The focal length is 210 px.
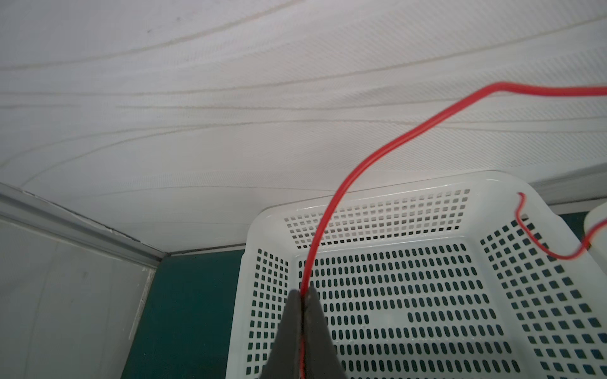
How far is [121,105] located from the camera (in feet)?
0.598

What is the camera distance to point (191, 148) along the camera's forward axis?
8.86 inches

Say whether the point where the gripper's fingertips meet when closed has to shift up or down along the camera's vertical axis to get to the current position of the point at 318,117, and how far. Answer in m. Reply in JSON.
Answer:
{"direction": "up", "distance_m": 0.106}

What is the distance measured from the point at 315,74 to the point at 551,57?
174 millimetres

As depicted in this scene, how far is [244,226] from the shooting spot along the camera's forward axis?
38.1 centimetres

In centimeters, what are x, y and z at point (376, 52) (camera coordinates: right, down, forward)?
(5.5, -8.6, 15.2)

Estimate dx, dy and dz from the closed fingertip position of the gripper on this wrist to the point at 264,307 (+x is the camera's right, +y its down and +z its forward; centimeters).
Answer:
(-4.6, 10.7, 19.2)

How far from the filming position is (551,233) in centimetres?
20.9

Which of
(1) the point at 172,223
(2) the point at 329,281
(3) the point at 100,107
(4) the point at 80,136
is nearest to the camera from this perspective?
(3) the point at 100,107

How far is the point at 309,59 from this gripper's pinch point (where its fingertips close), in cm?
14.7

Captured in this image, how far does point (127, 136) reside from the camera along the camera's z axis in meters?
0.210

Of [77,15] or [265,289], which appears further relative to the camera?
[265,289]

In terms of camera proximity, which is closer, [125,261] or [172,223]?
[172,223]

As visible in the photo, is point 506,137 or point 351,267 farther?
point 351,267

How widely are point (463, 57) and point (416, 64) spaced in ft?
0.107

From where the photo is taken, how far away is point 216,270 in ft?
1.368

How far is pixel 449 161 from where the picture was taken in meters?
0.249

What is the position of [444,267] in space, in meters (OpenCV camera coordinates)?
(0.206, 0.113, 0.302)

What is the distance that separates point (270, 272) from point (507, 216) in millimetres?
309

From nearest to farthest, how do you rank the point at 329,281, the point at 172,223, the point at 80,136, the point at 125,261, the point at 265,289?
the point at 80,136
the point at 265,289
the point at 329,281
the point at 172,223
the point at 125,261

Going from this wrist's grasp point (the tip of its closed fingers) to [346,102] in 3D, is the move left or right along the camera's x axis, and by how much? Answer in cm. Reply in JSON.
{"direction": "right", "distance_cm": 4.1}

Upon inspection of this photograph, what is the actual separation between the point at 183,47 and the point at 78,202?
312 millimetres

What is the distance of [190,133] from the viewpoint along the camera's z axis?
20.9cm

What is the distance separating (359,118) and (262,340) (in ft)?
0.888

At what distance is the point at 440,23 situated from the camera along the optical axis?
0.138 m

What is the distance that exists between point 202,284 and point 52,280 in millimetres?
212

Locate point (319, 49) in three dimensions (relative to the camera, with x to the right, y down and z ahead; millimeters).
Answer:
(14, -87, 150)
